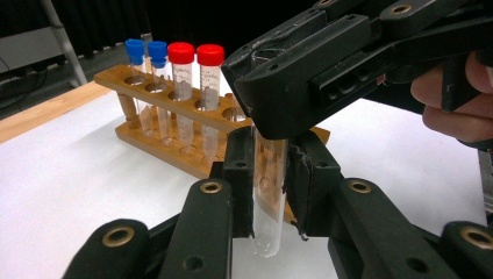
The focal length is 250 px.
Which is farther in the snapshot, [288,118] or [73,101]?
[73,101]

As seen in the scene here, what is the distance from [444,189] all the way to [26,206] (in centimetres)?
41.6

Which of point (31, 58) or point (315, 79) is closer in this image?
point (315, 79)

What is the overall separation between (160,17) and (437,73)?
138.9cm

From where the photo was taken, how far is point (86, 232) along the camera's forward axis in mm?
218

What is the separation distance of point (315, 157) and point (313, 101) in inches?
0.69

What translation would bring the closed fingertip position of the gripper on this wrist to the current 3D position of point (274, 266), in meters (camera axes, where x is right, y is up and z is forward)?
(0.013, -0.093, 0.086)

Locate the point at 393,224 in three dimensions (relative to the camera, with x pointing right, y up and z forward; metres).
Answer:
(0.033, -0.019, 0.056)

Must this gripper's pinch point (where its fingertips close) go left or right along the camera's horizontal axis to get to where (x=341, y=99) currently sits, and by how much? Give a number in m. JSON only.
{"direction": "right", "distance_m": 0.018}

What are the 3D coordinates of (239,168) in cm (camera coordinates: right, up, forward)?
(-0.2, -0.9, 7.6)

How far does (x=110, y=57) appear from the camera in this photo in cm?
201.1

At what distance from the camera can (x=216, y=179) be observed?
74 mm

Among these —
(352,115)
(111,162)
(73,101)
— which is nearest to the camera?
(111,162)

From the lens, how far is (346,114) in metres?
0.36

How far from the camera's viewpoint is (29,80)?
1.67 m

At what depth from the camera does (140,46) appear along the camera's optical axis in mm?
232

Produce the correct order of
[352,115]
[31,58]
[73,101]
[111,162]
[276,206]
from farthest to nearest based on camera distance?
[31,58], [73,101], [352,115], [111,162], [276,206]

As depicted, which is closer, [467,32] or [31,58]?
[467,32]

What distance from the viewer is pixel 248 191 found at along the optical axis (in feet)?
0.26

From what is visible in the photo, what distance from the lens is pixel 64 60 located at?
184.7 centimetres

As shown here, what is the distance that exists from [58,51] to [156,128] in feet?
5.19

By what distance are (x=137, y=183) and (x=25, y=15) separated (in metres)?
1.95

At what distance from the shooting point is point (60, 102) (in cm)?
41.3

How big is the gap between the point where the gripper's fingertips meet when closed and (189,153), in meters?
0.18

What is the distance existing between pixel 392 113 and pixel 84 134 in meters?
0.42

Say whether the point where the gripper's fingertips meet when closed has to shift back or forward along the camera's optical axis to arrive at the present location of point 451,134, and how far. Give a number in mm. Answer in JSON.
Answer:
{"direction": "forward", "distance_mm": 20}

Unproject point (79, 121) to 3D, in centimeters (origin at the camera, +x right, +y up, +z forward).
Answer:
(-22.8, 2.5, 34.3)
